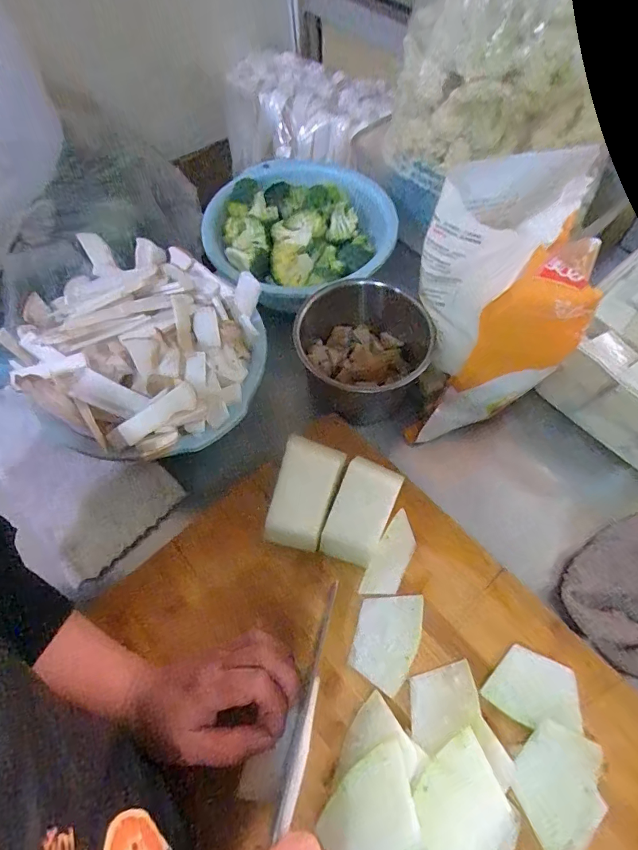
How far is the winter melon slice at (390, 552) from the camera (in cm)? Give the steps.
Edge pixels: (403, 509), (366, 596)
Actual span ~ 8.0 cm
Span in pixels = sqrt((403 - 366)**2 + (596 - 509)**2) = 95 px
Focal length ~ 440 px
Depth = focal length * actual span / span in pixels = 440 * 8.0 / 95 = 37.1 cm
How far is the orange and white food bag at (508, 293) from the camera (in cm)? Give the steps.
Edge pixels: (604, 148), (416, 443)
Actual span ~ 31.5 cm
Span in pixels = sqrt((604 - 416)**2 + (443 - 148)**2) = 350 px
Depth = focal length * actual span / span in pixels = 440 * 31.5 / 350 = 39.6 cm
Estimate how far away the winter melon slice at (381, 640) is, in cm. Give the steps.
Edge pixels: (412, 595), (388, 697)
Actual span ~ 8.7 cm
Span in pixels = sqrt((412 - 388)**2 + (697 - 595)**2) = 105 px
Depth = focal length * actual span / span in pixels = 440 * 8.7 / 105 = 36.5 cm
